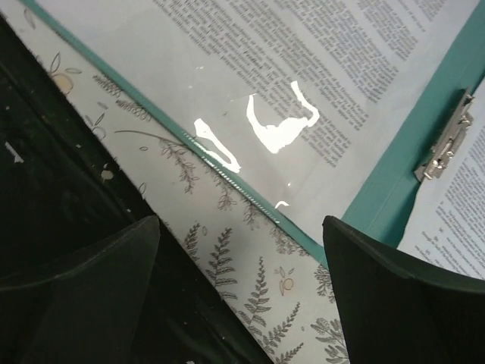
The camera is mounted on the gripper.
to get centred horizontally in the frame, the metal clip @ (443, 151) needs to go left.
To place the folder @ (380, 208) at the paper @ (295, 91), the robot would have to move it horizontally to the left in the image.
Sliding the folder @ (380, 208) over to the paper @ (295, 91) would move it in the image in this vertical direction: up.
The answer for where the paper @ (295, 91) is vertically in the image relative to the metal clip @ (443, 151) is up.
